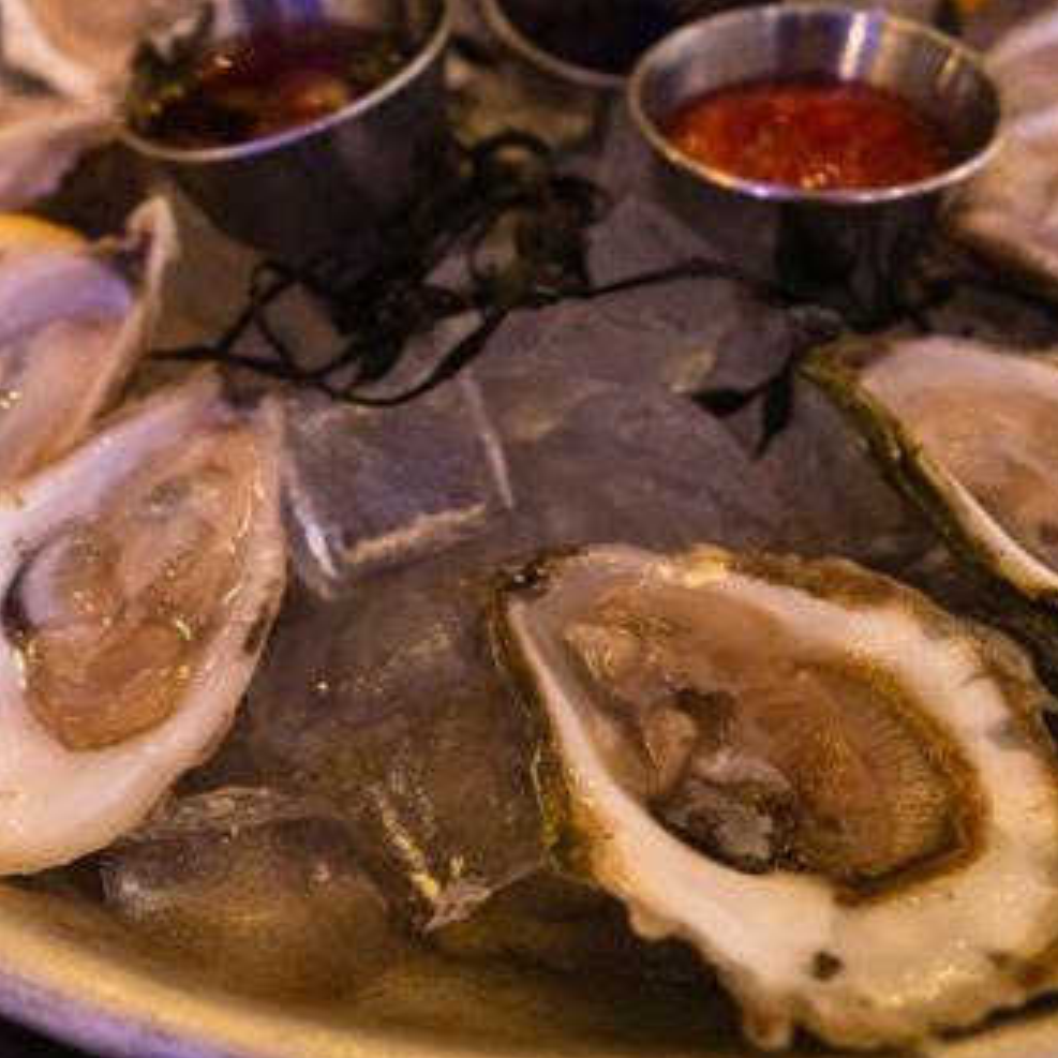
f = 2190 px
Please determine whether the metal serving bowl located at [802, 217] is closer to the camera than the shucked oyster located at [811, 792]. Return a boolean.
false
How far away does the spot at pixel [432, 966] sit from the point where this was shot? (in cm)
28.4cm
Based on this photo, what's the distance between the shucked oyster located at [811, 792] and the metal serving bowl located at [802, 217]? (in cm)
10.6cm
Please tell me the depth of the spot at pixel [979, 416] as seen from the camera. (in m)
0.314m
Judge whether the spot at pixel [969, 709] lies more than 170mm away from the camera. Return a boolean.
true
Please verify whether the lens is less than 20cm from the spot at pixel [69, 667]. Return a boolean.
false
